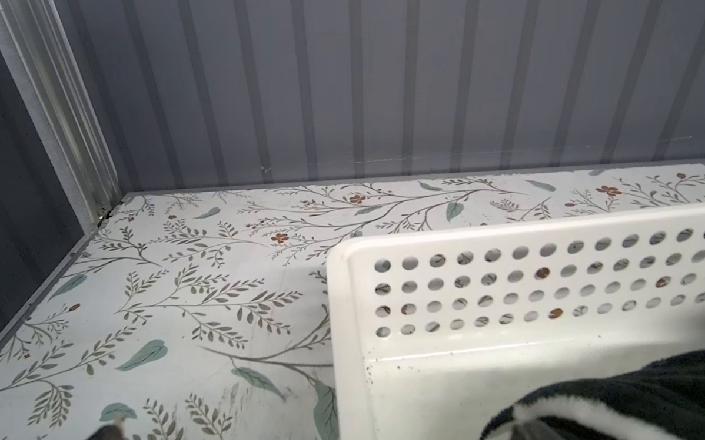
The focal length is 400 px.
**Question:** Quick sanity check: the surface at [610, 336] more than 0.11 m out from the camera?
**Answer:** yes

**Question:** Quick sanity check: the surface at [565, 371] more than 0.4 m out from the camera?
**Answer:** no

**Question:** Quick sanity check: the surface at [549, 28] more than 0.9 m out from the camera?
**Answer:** no

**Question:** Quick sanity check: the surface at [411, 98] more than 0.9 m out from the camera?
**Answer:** no

